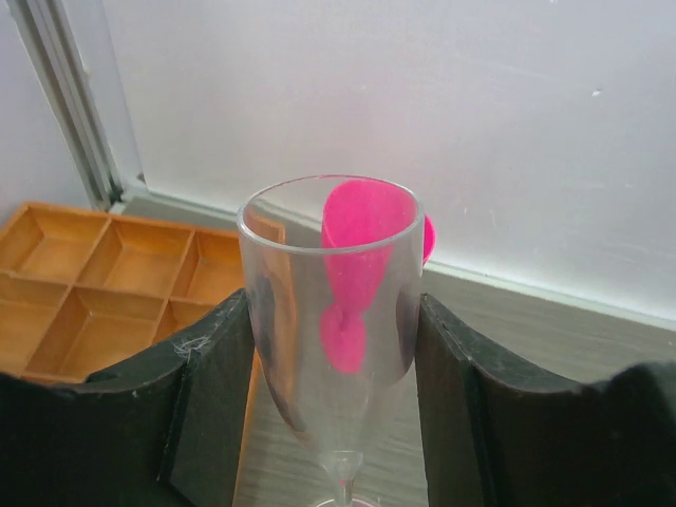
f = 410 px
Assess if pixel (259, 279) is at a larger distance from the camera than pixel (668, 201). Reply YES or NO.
NO.
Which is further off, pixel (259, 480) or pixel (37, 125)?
Pixel (37, 125).
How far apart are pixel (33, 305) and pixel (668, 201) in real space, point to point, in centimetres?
62.2 cm.
